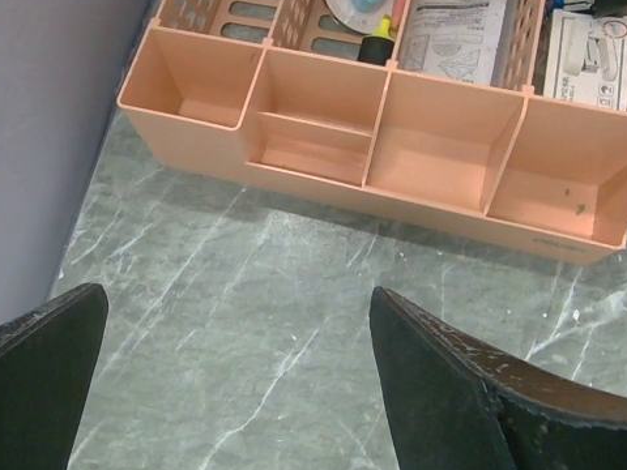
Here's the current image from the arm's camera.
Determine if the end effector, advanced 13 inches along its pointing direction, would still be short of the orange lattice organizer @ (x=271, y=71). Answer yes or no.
no
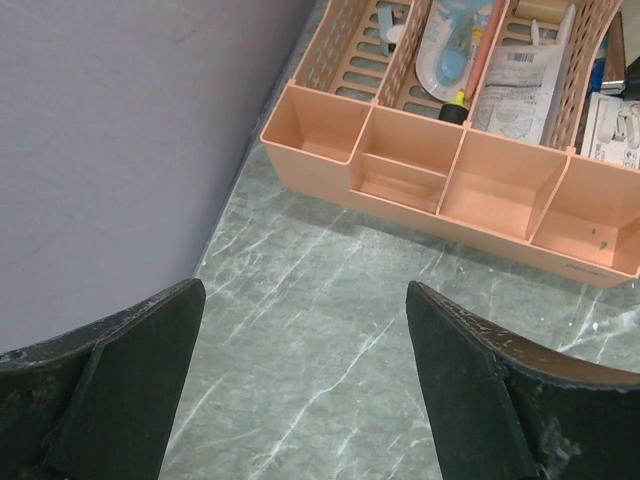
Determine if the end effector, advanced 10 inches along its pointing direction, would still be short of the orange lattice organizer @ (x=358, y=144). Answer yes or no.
no
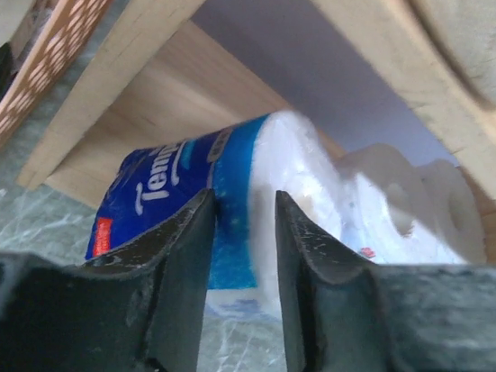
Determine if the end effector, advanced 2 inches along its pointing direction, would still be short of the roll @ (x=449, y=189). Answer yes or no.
yes
